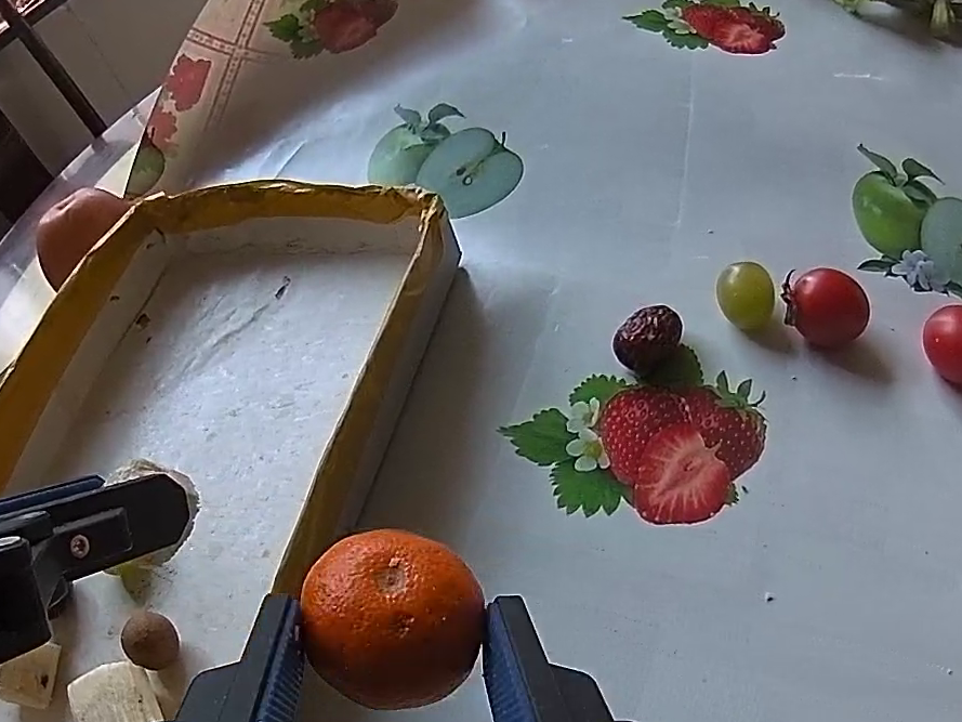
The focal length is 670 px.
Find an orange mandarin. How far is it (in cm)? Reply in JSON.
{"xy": [394, 615], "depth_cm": 11.3}
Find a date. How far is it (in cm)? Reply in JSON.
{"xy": [645, 337], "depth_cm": 22.6}
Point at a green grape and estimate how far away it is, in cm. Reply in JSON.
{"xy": [742, 293], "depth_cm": 22.2}
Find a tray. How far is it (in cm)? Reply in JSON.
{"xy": [372, 391], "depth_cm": 23.0}
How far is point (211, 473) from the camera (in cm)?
27.7
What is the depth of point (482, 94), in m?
0.334
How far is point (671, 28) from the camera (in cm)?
30.2
